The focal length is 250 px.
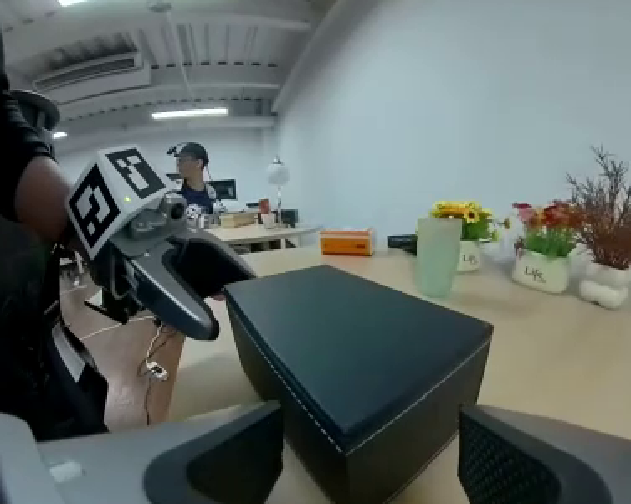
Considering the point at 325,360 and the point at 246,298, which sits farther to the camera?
the point at 246,298

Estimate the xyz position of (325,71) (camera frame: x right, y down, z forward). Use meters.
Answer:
(0.026, -1.813, 2.316)

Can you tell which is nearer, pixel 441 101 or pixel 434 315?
pixel 434 315

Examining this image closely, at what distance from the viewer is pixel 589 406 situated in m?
0.12

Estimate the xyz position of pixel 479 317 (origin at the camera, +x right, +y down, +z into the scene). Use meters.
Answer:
(0.244, 0.096, 0.317)

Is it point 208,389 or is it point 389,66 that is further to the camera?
point 389,66

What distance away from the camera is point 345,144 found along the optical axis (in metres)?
2.07

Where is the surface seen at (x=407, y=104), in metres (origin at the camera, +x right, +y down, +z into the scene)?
(0.482, -0.853, 1.283)

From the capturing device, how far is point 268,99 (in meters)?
4.84

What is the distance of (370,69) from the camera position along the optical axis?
1.59 meters

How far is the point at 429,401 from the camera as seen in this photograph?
0.10m

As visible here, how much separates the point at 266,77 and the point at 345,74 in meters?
2.57

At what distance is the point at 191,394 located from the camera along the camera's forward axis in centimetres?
23.0

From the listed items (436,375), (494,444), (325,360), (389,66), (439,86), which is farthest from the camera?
(389,66)

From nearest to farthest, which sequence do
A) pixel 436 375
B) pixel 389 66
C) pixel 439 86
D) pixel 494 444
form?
pixel 494 444 < pixel 436 375 < pixel 439 86 < pixel 389 66

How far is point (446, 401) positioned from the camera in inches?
4.51

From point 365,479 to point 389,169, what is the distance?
1.62 meters

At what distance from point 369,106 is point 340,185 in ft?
2.42

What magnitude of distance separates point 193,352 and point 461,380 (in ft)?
1.02

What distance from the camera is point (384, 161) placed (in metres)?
1.56

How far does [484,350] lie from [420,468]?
0.09m

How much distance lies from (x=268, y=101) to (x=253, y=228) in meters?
4.43

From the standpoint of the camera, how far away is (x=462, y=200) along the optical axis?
99.8 centimetres
